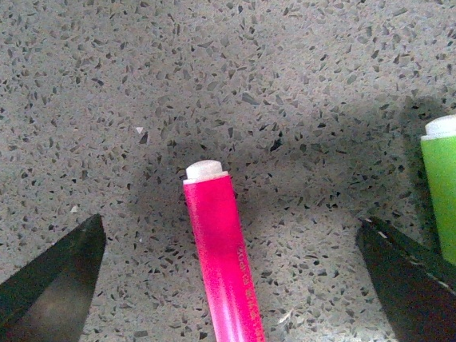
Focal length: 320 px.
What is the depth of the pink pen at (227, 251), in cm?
10.7
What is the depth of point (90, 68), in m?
0.124
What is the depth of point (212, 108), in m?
0.116
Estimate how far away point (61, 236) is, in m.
0.122
